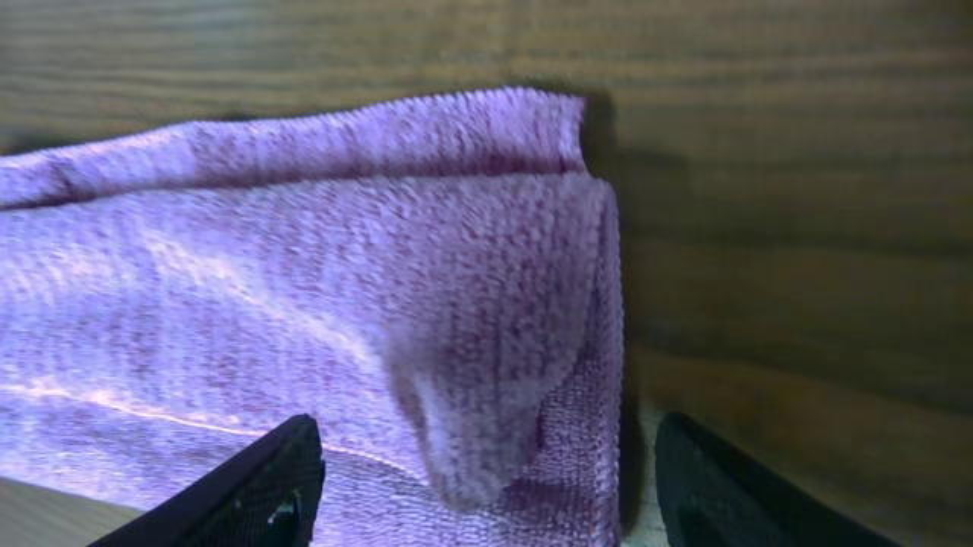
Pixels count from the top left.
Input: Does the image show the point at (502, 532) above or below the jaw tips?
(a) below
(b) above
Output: (a)
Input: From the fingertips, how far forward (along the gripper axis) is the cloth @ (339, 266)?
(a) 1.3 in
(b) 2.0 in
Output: (a)
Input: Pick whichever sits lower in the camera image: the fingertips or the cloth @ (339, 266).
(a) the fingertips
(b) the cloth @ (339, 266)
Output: (a)
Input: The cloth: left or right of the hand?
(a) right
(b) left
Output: (b)
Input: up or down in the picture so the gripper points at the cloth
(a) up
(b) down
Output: (a)
